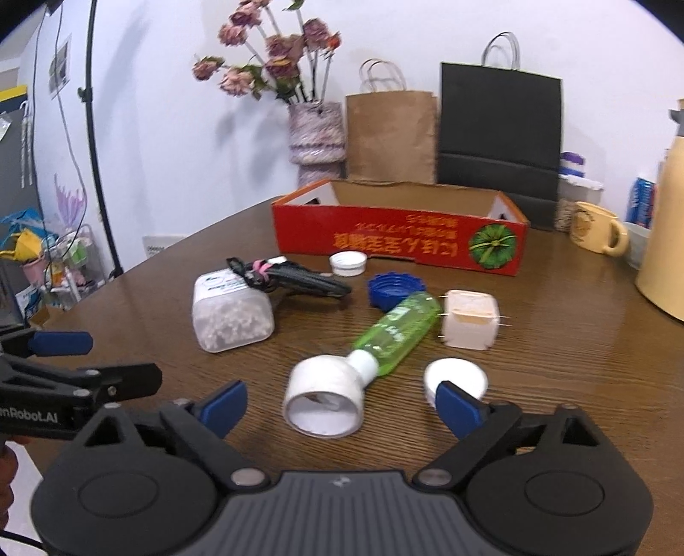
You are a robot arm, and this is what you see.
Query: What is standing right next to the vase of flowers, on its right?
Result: A brown paper bag is standing next to the vase.
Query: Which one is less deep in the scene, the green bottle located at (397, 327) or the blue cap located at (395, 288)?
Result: It looks like the green bottle is nearer.
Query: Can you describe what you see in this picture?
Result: A black gripper is in front of a dark wooden table holding small items such as a bottle, caps and containers, with a flower vase, an open box and paper bags further back.
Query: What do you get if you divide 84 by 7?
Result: Dividing 84 by 7 gives 12.
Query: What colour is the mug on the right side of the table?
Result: Pale yellow
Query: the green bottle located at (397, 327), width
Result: About 33 mm across.
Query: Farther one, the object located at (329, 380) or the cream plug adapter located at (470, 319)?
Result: That would be the cream plug adapter.
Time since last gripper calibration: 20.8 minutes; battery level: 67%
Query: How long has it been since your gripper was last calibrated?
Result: It has been 20.8 minutes since my gripper was last calibrated.
